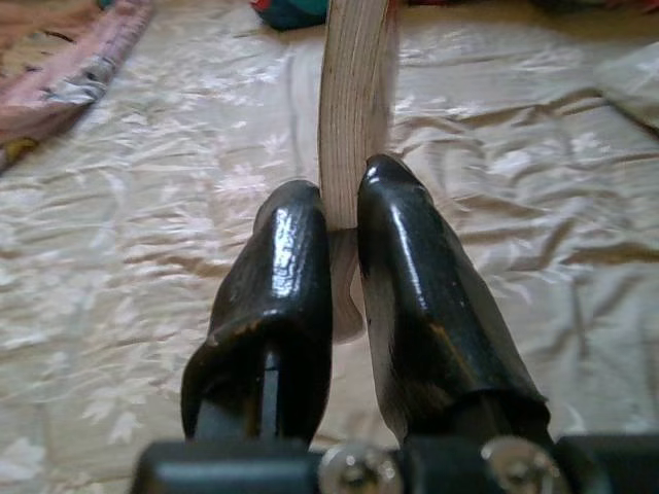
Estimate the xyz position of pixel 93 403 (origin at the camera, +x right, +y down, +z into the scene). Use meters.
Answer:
(-0.240, 0.166, 0.429)

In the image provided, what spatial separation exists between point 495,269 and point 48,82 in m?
0.885

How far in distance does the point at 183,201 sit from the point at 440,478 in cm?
62.9

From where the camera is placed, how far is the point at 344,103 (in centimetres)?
7.7

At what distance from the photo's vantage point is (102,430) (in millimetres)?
410

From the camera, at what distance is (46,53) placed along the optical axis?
0.953 meters

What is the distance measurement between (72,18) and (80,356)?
98.0 centimetres

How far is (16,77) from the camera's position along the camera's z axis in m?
0.888

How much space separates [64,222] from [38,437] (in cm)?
32.2

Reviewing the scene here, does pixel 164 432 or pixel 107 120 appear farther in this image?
pixel 107 120

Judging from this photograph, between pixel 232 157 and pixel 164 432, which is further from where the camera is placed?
pixel 232 157

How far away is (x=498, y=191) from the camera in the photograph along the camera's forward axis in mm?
585

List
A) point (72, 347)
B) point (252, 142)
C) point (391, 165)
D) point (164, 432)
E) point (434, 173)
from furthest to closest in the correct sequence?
point (252, 142), point (434, 173), point (72, 347), point (164, 432), point (391, 165)

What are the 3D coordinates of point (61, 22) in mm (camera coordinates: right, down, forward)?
(-662, -555, 1040)

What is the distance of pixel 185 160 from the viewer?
27.55 inches

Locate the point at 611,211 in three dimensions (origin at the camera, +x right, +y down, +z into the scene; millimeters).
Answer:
(377, -42, 543)

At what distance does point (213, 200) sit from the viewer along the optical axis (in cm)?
62.8

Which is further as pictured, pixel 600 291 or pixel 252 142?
pixel 252 142

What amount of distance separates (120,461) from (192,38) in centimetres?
95.1

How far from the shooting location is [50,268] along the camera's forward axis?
21.97 inches

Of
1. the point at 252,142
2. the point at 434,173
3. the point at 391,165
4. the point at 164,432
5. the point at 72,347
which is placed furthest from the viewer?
the point at 252,142

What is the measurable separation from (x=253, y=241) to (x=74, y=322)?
523mm

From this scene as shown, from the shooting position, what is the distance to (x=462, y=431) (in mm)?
71
